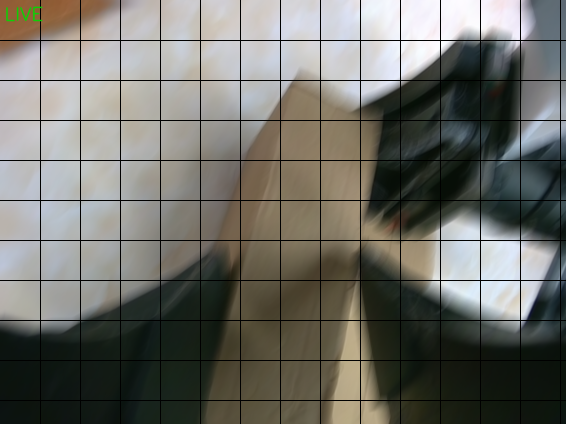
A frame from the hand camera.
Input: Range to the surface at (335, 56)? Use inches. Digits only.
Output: 11.9
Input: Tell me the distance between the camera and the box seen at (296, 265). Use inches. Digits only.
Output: 5.8
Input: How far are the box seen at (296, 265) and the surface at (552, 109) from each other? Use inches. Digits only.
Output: 4.4
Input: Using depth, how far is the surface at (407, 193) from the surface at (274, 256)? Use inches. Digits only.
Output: 3.3
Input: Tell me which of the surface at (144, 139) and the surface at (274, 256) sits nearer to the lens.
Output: surface at (274, 256)
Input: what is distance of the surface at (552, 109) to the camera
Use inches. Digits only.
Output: 4.8
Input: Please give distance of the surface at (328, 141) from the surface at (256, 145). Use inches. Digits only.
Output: 2.4
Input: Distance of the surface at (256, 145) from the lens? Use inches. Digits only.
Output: 8.3
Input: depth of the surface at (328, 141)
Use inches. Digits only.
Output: 6.5
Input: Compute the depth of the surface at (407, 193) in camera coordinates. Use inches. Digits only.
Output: 7.2
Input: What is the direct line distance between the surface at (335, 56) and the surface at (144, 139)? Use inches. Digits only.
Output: 7.1
